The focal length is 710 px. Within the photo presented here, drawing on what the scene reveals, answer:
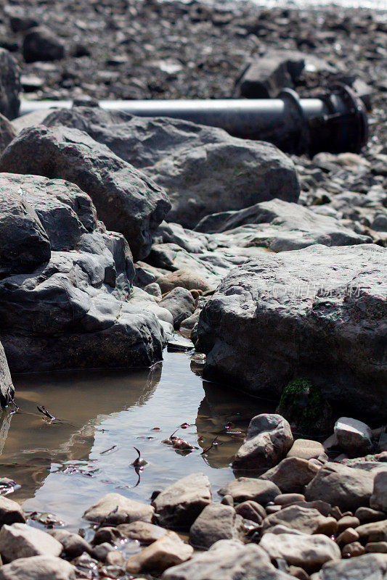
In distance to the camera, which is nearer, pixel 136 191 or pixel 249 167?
pixel 136 191

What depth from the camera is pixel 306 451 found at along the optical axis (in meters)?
3.28

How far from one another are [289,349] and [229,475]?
39.6 inches

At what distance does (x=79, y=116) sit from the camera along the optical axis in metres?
7.80

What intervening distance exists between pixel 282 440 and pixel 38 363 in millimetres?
1788

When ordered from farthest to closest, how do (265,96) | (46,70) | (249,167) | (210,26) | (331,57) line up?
(210,26)
(331,57)
(46,70)
(265,96)
(249,167)

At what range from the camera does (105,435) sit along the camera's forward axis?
3.55 meters

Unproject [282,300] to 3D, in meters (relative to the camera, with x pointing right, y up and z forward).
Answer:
(0.52, -0.06, 4.10)

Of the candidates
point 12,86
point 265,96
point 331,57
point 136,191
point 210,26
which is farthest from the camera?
point 210,26

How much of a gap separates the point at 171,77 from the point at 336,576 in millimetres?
17235

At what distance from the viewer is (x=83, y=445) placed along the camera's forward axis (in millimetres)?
3428

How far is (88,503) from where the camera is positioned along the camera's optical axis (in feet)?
9.45

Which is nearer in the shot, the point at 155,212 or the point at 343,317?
the point at 343,317

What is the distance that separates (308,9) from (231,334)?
117 ft

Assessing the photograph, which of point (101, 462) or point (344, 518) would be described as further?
point (101, 462)

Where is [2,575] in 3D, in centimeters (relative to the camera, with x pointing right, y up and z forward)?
(-60, -90, 223)

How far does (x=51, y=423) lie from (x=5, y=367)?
17.2 inches

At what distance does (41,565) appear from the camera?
2.25m

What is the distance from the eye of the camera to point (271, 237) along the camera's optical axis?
6957mm

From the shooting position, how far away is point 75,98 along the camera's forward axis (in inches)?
598

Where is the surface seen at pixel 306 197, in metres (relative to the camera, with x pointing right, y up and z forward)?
(1.55, 1.27, 9.70)

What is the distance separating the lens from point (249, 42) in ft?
82.1

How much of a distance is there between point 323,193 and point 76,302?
250 inches
